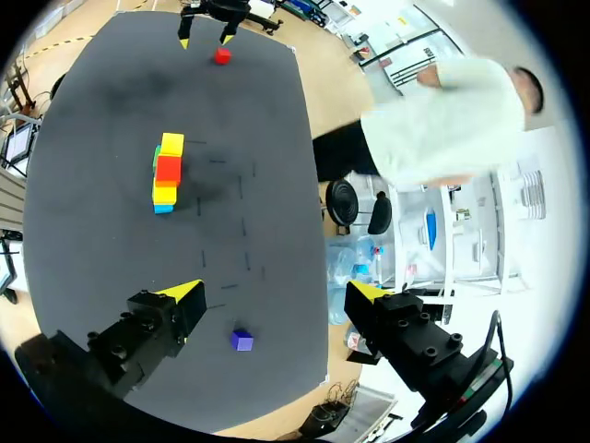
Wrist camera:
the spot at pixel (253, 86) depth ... 414 millimetres.
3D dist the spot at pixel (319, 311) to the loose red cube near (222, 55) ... 685 millimetres.
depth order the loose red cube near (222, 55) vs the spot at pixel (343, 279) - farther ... The spot at pixel (343, 279).
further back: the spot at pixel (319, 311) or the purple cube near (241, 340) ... The spot at pixel (319, 311).
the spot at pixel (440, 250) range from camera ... 1232 millimetres.
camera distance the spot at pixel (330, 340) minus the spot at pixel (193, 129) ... 1127 millimetres.
